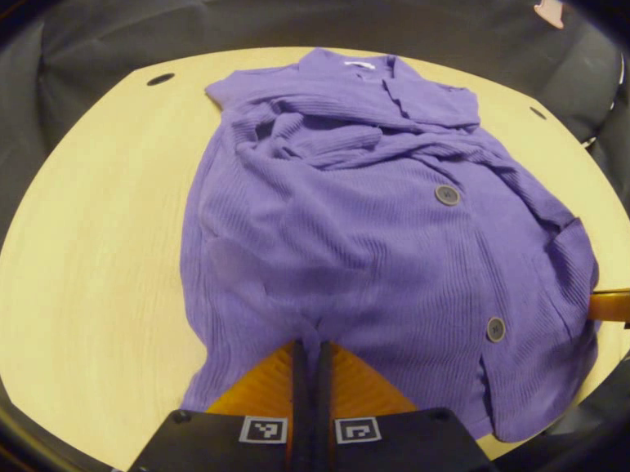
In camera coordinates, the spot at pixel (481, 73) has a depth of 448 mm.
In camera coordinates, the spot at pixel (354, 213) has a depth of 187 mm.
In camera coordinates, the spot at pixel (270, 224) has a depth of 177 mm.
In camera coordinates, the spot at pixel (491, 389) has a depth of 120 mm.
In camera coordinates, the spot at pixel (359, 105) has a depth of 230 mm.
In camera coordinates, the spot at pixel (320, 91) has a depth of 241 mm.
